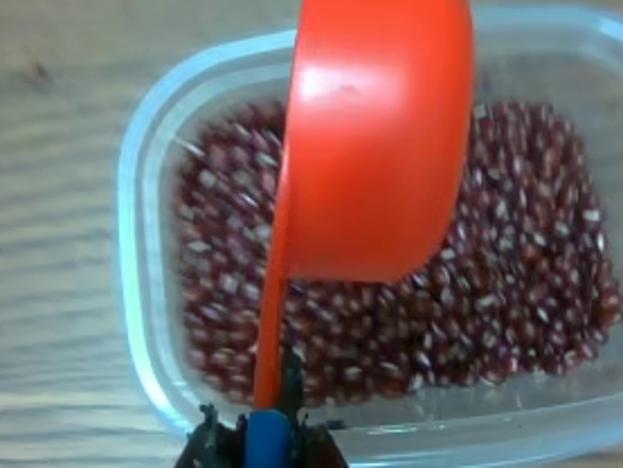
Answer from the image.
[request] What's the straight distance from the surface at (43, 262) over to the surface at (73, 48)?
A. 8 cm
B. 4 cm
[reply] A
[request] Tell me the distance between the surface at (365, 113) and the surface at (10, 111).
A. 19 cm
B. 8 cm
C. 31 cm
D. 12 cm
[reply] A
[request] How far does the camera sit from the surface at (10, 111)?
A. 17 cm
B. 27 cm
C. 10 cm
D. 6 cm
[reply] B
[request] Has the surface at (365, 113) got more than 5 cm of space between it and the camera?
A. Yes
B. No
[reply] A
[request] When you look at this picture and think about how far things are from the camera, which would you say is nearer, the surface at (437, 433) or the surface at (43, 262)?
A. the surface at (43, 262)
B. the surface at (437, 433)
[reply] B
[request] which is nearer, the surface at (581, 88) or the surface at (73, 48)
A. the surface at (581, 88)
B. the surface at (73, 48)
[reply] A
